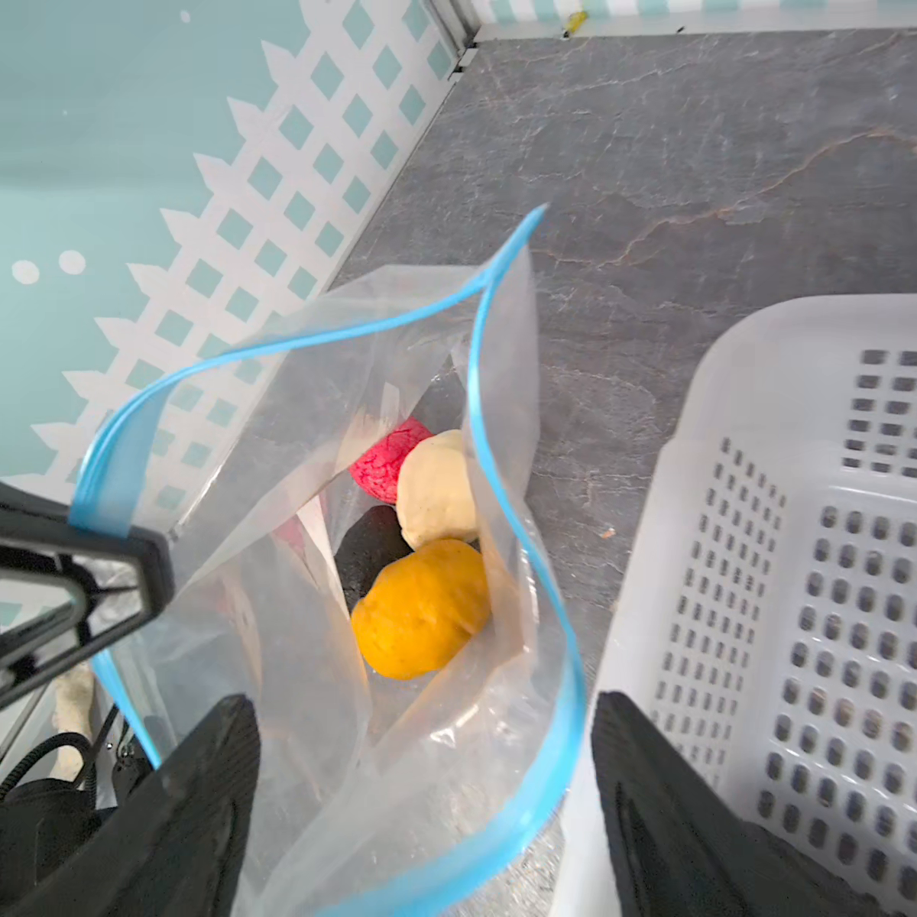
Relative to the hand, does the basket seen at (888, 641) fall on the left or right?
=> right
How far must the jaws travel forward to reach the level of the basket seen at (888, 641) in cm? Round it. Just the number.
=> 10
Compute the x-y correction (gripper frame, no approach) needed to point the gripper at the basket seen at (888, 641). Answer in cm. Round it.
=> 21 right; 9 down
